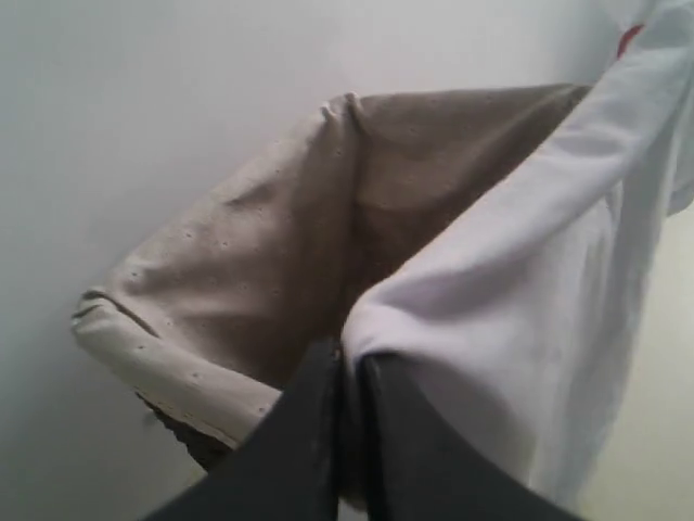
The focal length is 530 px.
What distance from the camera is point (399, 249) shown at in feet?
1.76

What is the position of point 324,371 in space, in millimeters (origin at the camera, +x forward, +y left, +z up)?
(98, 4, -25)

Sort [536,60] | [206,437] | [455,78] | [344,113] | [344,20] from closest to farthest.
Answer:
1. [206,437]
2. [344,113]
3. [344,20]
4. [455,78]
5. [536,60]

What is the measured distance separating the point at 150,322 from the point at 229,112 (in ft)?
0.78

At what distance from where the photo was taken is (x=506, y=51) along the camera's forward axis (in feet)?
2.81

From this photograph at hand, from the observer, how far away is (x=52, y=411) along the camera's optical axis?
479mm

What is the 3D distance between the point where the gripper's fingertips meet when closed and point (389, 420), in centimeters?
3.8

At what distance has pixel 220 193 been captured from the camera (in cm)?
41.5

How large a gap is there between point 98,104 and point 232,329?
0.21 metres

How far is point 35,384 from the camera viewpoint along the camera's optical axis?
0.46 m

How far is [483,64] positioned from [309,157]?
46.3 cm

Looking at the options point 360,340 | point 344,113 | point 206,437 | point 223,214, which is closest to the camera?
point 360,340

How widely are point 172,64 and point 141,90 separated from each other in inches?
1.44

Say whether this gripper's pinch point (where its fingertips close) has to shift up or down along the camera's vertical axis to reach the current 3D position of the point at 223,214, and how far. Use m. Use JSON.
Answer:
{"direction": "up", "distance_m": 0.049}

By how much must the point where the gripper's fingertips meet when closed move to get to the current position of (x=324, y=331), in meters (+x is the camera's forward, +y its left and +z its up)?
(0.437, 0.023, -0.068)

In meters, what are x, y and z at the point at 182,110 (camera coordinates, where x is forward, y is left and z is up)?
(0.483, 0.146, 0.113)

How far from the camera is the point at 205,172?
51.6 cm

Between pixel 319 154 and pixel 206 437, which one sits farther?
pixel 319 154

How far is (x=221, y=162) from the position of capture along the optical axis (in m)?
0.53

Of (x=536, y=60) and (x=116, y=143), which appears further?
(x=536, y=60)

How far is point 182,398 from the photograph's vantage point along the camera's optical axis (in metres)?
0.27

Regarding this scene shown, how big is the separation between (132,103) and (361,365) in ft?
1.36

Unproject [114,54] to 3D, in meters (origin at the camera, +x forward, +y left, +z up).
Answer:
(0.427, 0.183, 0.144)

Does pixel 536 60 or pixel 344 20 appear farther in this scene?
pixel 536 60

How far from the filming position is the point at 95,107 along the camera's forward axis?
0.43 meters

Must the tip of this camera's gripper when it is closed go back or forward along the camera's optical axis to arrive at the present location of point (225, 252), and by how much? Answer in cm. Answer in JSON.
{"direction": "forward", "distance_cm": 30.0}

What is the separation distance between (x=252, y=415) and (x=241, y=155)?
34.3cm
